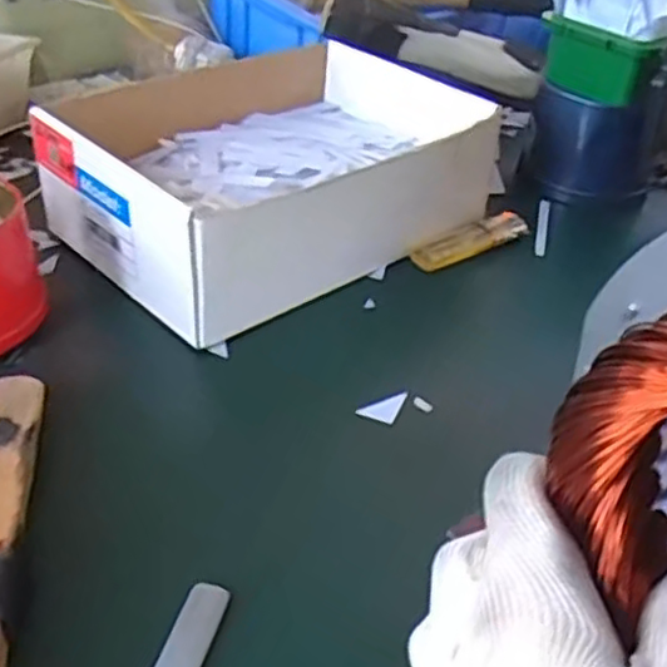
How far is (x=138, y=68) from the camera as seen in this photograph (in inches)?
28.94

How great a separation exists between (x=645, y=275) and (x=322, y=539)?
243 millimetres

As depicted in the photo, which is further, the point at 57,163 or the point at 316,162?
the point at 316,162

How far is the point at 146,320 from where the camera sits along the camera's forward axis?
44.4 cm

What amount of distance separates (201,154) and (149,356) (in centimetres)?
15.8

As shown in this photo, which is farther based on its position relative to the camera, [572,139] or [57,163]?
[572,139]

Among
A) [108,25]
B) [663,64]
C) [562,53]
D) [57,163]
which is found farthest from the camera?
[108,25]

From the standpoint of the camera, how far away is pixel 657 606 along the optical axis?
19.3cm

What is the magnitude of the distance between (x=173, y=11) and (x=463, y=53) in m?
0.292

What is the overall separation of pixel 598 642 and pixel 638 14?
1.449 feet

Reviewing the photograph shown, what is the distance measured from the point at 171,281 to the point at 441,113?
0.783 ft

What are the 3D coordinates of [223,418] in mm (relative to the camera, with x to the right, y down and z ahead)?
(-56, 43, 416)

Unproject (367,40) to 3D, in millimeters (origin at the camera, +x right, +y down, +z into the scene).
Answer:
(26, -217, 596)

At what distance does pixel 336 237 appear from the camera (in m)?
0.460

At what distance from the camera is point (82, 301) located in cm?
46.3

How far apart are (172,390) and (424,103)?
282mm

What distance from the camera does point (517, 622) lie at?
0.186m

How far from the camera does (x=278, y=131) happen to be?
0.555 meters

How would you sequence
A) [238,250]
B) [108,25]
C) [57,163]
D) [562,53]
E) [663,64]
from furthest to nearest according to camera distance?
[108,25] > [562,53] > [663,64] > [57,163] > [238,250]

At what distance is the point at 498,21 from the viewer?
0.675 metres

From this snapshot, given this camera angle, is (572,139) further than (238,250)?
Yes

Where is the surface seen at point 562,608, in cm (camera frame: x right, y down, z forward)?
(5.2, 6.3, 18.5)

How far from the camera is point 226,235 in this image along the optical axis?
1.291 feet
